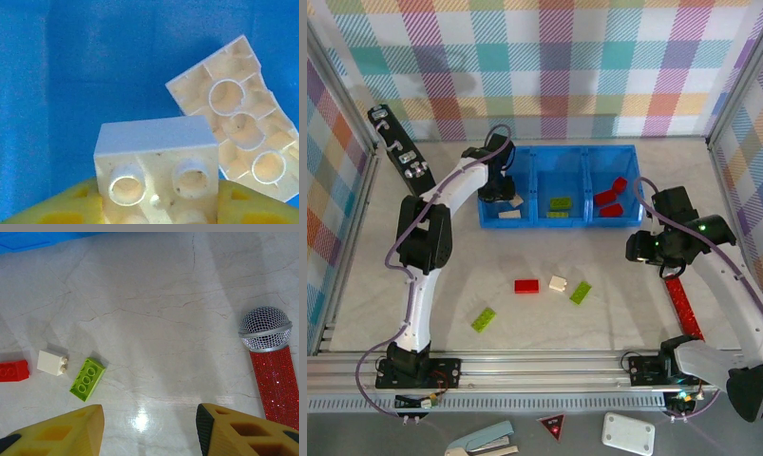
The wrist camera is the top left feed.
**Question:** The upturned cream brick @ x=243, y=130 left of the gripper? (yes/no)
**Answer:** No

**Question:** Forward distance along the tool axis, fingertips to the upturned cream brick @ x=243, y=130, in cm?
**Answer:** About 2.2 cm

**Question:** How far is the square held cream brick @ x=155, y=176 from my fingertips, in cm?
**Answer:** About 2.4 cm

